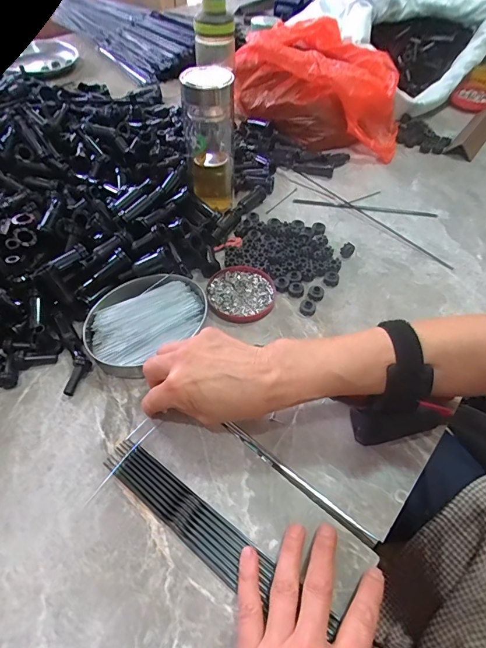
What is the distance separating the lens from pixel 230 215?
540mm

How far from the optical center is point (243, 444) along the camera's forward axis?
14.21 inches

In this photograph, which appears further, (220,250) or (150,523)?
(220,250)

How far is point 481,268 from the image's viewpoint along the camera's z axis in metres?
0.509

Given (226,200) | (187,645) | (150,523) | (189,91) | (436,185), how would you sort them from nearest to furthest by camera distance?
(187,645)
(150,523)
(189,91)
(226,200)
(436,185)

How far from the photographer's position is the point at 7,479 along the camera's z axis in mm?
333

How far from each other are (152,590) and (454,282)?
46.6 centimetres

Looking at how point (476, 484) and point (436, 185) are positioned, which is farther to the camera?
point (436, 185)

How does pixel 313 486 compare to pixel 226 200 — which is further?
pixel 226 200

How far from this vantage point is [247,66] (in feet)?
2.321

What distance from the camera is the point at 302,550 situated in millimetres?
303

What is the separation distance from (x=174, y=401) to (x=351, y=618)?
7.40 inches

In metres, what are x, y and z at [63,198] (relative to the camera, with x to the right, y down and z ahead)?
(-0.245, -0.172, 0.537)

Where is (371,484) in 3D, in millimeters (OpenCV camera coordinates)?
(111, 139, 341)

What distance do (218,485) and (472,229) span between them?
496mm

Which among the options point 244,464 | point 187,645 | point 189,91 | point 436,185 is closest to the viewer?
point 187,645

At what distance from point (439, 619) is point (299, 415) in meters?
0.309

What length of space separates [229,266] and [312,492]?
0.278 m

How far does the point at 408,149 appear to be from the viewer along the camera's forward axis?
27.91 inches

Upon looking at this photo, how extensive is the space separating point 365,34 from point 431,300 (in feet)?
1.842

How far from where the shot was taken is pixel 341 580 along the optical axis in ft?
0.970

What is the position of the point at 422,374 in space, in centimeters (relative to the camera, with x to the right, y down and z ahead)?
(13.9, 4.0, 30.6)

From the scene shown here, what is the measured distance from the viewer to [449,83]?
2.441 feet
